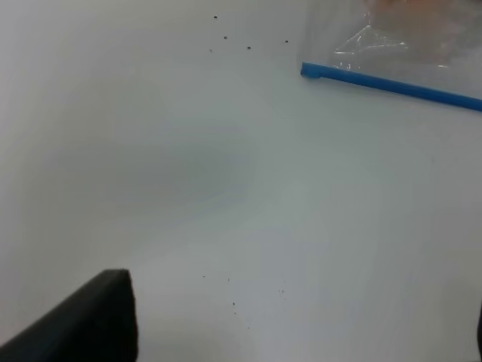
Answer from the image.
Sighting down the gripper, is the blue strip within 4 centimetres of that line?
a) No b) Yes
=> b
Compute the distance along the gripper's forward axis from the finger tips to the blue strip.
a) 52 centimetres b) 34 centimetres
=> b
